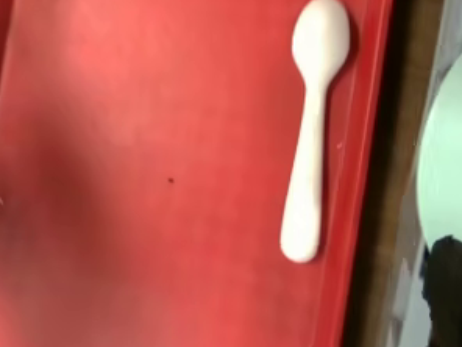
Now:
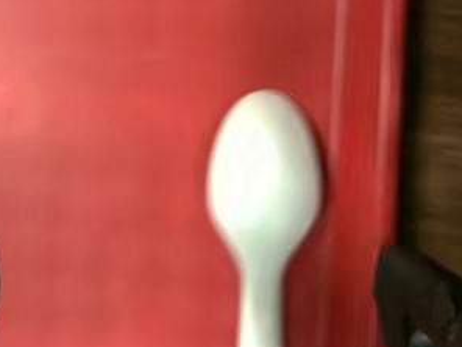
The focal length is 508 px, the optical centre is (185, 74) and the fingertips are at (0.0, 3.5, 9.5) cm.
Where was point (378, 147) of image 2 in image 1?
[379, 18]
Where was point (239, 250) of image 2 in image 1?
[304, 75]
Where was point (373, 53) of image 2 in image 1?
out of view
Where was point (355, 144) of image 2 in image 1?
[372, 18]
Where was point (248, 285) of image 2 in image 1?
[308, 93]
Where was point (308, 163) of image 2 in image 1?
[344, 29]
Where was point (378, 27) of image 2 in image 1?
out of view
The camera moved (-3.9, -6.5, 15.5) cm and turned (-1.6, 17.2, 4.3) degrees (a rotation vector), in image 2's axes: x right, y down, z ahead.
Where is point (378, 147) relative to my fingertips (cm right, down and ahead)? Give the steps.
Same point in image 1: (379, 18)
Lens distortion: small
With the camera's turn undone = (379, 18) rotated by (1.6, -17.2, -4.3) degrees = (214, -1)
Shift in x = 214 - 378 = -164 px
Pixels from centre = 214 - 185 = 29 px
Depth = (focal length * move right - pixels from centre * move ahead) / shift = (508 * (-3.9) - 29 * 15.5) / (-164) = (-1981.2 - 449.5) / (-164) = -2430.7 / (-164) = 14.8 cm
Right of the camera = (x - centre x) * depth / focal length = (378 - 185) * 14.8 / 508 = 5.6 cm
Down from the camera = (y - centre y) * depth / focal length = (147 - 74) * 14.8 / 508 = 2.1 cm
From the fingertips = (right, down, depth) - fingertips = (5.6, 2.1, 14.8) - (0.0, 3.5, 9.5) = (5.6, -1.4, 5.3) cm
Would the fingertips close on that exact spot? no
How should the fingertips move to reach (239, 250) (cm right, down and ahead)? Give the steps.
Same point in image 1: (304, 75)
Lens distortion: small
With the camera's turn undone = (304, 75) rotated by (1.6, -17.2, -4.3) degrees = (149, 58)
Shift in y = 58 - 250 = -192 px
Pixels from centre = 58 - 74 = -16 px
Depth = (focal length * move down - pixels from centre * move ahead) / shift = (508 * (-6.5) - (-16) * 15.5) / (-192) = (-3302 - (-248)) / (-192) = -3054 / (-192) = 15.9 cm
Right of the camera = (x - centre x) * depth / focal length = (239 - 185) * 15.9 / 508 = 1.7 cm
Down from the camera = (y - centre y) * depth / focal length = (250 - 74) * 15.9 / 508 = 5.5 cm
From the fingertips = (right, down, depth) - fingertips = (1.7, 5.5, 15.9) - (0.0, 3.5, 9.5) = (1.7, 2.0, 6.4) cm
Would the fingertips close on that exact spot? no
